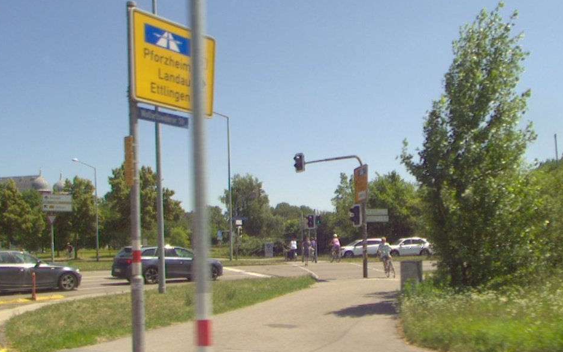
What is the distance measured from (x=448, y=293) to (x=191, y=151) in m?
9.62

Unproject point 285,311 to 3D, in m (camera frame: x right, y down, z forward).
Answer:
(0.11, 2.89, 12.81)

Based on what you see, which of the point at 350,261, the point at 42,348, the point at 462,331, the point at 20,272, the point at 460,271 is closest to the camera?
the point at 462,331

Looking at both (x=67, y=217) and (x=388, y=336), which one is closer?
(x=388, y=336)

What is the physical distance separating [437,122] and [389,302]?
417 cm

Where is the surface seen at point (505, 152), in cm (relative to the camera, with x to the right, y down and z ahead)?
(485, -48, 1281)

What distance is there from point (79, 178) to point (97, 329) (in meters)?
59.8

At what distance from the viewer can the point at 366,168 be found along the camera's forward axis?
975 inches

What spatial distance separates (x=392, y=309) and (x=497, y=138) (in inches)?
162

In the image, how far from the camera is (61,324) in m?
10.9

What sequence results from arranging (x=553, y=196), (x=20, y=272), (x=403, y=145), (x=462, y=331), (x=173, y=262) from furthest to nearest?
(x=173, y=262) > (x=20, y=272) > (x=553, y=196) > (x=403, y=145) > (x=462, y=331)

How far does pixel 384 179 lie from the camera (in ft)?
203

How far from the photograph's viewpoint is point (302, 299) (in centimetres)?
1596

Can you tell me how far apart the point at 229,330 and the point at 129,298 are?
5.89m

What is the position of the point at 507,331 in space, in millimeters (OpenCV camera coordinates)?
(2886, 1902, 7291)

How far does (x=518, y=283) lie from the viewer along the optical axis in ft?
42.5

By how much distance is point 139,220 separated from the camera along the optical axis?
192 feet

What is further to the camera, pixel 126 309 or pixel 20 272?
pixel 20 272

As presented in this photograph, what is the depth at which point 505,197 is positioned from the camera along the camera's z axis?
1223 cm

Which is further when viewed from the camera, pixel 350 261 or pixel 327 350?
pixel 350 261

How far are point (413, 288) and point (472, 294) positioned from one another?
3.99ft

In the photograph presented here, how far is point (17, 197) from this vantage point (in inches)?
2804

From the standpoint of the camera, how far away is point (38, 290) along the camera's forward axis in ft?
63.5
